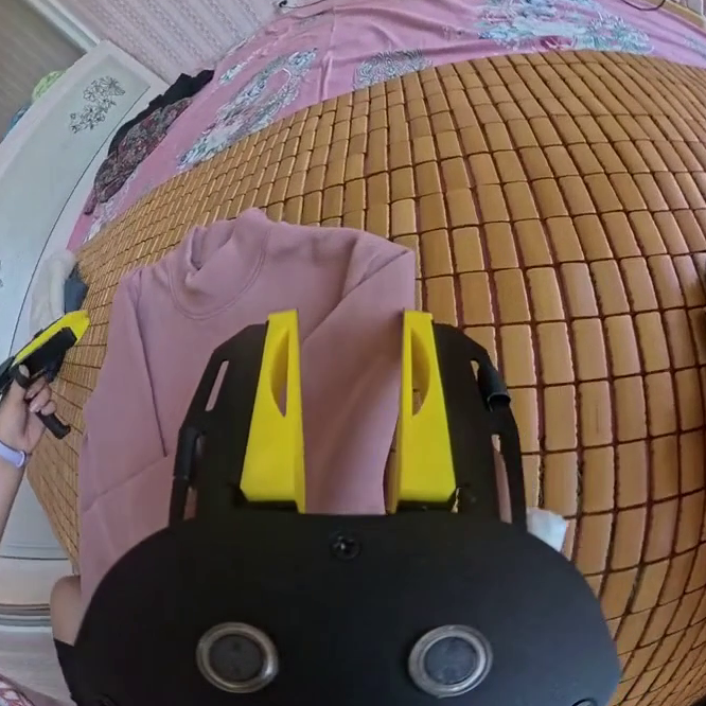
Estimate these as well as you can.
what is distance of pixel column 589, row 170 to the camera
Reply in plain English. It's roughly 162 mm from the lens.
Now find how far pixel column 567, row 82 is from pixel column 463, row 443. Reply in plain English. Somewhere around 385 mm.
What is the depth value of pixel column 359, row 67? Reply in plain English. Its depth is about 319 mm.
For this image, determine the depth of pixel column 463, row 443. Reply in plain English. 71 mm or so.
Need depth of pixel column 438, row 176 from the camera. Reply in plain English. The camera is 218 mm from pixel column 438, row 176.
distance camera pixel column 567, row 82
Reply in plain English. Approximately 179 mm.
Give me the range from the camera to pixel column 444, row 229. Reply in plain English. It's roughly 205 mm from the lens.
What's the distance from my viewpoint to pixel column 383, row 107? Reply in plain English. Close to 268 mm.
